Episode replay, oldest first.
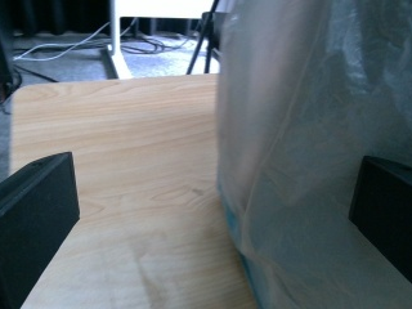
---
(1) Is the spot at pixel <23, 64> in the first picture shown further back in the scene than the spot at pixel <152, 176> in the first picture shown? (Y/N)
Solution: Y
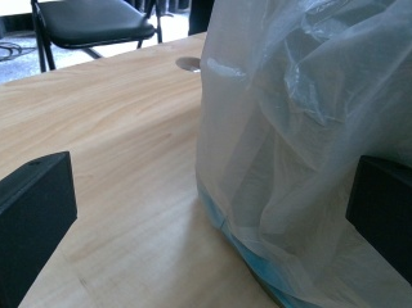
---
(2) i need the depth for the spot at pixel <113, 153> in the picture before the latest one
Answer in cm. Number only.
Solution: 25.3
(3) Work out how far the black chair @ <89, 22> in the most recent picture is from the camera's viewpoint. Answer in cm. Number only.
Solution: 89.4
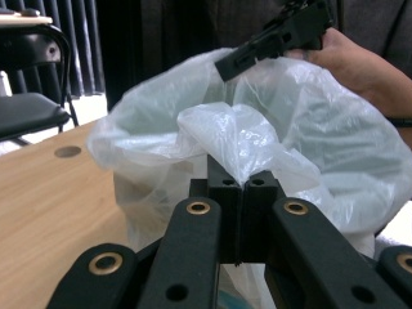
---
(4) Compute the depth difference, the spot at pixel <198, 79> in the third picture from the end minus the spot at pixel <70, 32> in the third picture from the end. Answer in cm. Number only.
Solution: -130.8
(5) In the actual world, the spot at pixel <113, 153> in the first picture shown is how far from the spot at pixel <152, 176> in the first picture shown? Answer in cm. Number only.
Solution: 4.4
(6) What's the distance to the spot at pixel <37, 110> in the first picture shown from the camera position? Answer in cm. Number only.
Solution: 27.6
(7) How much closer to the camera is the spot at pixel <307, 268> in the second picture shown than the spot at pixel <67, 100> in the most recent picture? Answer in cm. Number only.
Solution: 103.8
